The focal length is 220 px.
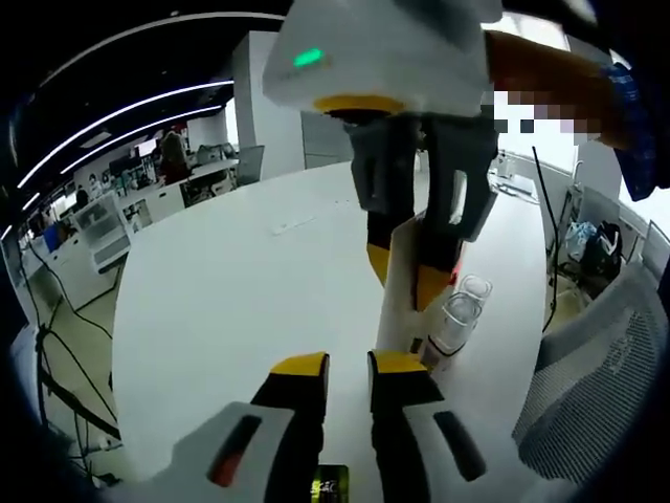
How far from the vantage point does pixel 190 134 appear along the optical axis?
11.944 feet

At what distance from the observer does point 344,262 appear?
0.409 m

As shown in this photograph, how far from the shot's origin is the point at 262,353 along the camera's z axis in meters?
0.246

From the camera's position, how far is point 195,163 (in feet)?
9.262

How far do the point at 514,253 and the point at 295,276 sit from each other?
1.610 ft

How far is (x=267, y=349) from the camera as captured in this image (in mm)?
252

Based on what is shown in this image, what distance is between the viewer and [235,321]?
0.291 m

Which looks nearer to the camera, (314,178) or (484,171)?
(484,171)

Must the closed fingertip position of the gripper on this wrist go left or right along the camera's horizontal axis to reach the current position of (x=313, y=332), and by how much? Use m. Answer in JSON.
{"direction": "left", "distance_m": 0.031}

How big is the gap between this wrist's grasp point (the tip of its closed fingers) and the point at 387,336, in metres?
0.053

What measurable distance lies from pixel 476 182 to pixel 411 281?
0.234 ft

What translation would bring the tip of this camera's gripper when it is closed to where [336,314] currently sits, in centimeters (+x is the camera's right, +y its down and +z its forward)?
(-0.1, 3.8, 17.7)

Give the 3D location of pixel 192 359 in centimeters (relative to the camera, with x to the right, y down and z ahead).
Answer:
(-20.1, 14.8, 22.6)

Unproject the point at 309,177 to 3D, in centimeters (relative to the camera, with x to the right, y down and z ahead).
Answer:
(-14.3, -35.5, 101.7)

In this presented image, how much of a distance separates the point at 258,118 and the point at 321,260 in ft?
8.938

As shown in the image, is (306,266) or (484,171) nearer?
(484,171)

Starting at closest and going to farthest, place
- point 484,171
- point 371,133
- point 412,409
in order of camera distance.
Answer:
point 412,409
point 484,171
point 371,133

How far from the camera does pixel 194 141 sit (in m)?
3.762

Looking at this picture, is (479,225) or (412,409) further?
(479,225)

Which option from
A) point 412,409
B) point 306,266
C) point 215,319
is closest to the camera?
point 412,409

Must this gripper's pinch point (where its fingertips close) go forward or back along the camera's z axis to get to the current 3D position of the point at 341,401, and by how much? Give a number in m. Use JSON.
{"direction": "forward", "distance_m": 0.066}

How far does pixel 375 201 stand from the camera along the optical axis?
127 millimetres

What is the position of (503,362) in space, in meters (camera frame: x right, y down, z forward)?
(0.210, 0.141, 0.199)

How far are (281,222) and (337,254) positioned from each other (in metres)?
0.227

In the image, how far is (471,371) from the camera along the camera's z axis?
0.200 metres

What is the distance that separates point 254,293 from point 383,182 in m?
0.300

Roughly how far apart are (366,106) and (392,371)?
0.309ft
